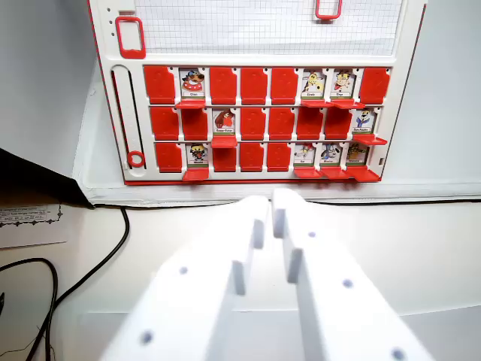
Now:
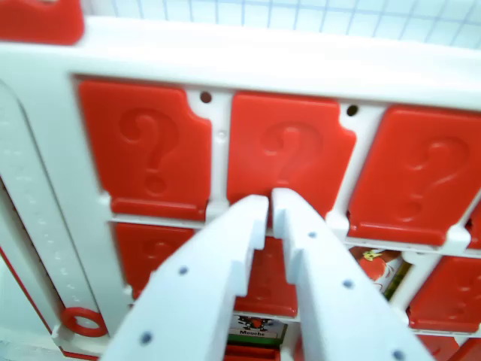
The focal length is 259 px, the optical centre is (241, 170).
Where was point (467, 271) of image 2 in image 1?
[248, 112]
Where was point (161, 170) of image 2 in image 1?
[163, 88]
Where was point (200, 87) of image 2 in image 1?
[170, 66]
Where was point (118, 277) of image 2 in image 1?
[150, 130]
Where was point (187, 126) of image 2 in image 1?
[168, 75]
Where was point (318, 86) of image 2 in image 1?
[194, 63]
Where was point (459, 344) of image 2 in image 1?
[265, 148]
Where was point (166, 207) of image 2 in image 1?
[164, 99]
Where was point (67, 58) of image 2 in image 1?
[142, 61]
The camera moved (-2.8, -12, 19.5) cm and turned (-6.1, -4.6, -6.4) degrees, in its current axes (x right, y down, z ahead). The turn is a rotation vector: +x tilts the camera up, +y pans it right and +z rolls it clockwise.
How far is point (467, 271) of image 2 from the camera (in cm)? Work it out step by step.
Same point in image 1: (248, 112)
Lens distortion: small
With the camera's turn undone = (248, 112) rotated by (6.1, 4.6, 6.4) degrees = (278, 84)
Shift in x = 278 − 467 = -189 px
Pixels from centre = 278 − 241 = 37 px
Depth = (focal length × move right − pixels from centre × move ahead) / shift = (259 × (-2.8) − 37 × 19.5) / (-189) = (-725.2 − 721.5) / (-189) = -1446.7 / (-189) = 7.7 cm
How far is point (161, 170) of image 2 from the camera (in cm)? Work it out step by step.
Same point in image 1: (163, 88)
Lens distortion: small
With the camera's turn undone = (163, 88) rotated by (6.1, 4.6, 6.4) degrees = (194, 51)
Shift in y = 51 − 170 = -119 px
Pixels from centre = 51 − 170 = -119 px
Depth = (focal length × move down − pixels from centre × move ahead) / shift = (259 × (-12) − (-119) × 19.5) / (-119) = (-3108 − (-2320.5)) / (-119) = -787.5 / (-119) = 6.6 cm
